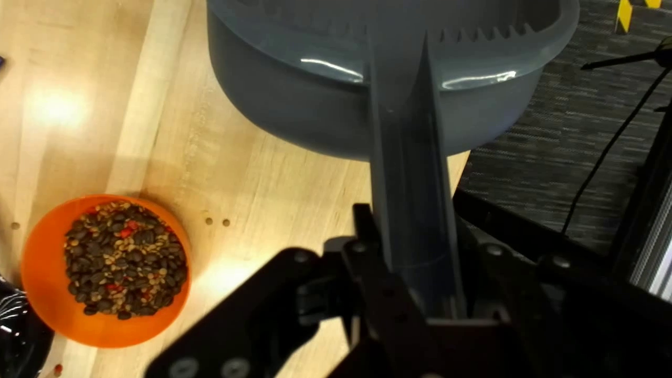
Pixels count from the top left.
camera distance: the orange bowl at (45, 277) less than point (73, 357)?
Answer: Yes.
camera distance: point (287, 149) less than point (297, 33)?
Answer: No.
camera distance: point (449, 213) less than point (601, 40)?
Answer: Yes.
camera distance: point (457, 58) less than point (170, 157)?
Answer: Yes.
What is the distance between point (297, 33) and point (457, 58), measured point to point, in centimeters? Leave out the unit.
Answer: 6.6
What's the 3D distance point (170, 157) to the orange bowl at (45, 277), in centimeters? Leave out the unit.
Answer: 13.3
